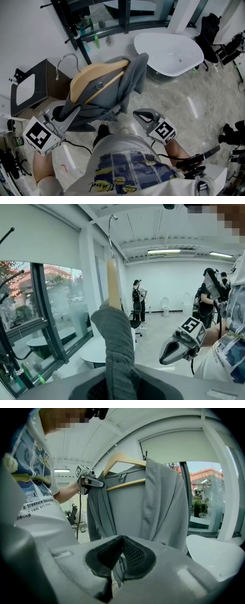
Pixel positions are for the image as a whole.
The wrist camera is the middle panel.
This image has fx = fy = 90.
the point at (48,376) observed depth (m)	0.721
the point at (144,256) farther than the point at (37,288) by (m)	3.126
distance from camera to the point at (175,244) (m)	2.701
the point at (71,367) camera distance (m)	0.929
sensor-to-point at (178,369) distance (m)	1.140
